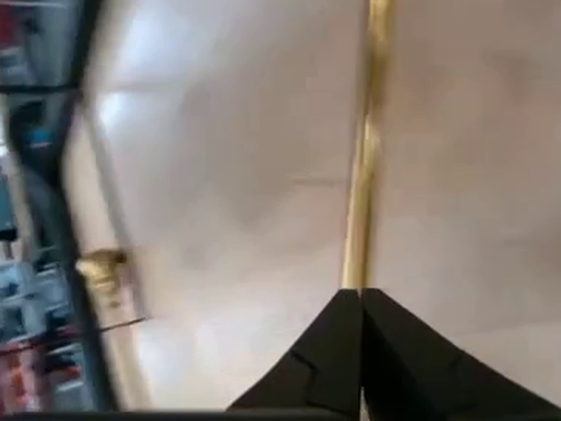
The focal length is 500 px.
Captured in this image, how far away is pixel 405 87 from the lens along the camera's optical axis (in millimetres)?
131

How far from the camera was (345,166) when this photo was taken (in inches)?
6.19

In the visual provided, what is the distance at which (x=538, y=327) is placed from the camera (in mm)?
109

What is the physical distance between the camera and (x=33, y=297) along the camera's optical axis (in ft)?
6.71

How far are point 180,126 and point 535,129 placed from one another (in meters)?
0.20

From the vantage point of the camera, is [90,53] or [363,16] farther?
[90,53]

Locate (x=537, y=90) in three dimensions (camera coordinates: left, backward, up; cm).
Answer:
(-5.3, -10.1, 2.5)

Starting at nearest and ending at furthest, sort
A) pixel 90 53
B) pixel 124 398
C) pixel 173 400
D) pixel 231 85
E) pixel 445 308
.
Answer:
pixel 445 308, pixel 231 85, pixel 173 400, pixel 90 53, pixel 124 398

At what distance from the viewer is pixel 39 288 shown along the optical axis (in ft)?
6.78

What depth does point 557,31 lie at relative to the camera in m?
0.10

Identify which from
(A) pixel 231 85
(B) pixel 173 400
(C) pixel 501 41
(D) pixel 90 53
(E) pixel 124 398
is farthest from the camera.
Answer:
(E) pixel 124 398

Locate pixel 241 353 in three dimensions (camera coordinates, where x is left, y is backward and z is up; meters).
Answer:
(0.019, -0.247, -0.071)

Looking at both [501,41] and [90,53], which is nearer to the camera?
[501,41]

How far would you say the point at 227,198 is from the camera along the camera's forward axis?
0.23m

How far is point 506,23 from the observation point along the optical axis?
4.13 inches

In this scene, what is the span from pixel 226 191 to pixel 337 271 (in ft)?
0.27

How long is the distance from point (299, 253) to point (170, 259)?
148mm

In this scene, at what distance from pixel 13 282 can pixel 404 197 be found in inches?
87.51

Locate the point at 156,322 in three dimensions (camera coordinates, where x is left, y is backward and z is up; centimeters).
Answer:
(8.9, -36.8, -8.2)

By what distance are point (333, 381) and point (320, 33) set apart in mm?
122

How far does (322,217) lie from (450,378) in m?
0.11

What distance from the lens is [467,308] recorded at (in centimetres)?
12.5

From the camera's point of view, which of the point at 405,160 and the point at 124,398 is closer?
the point at 405,160
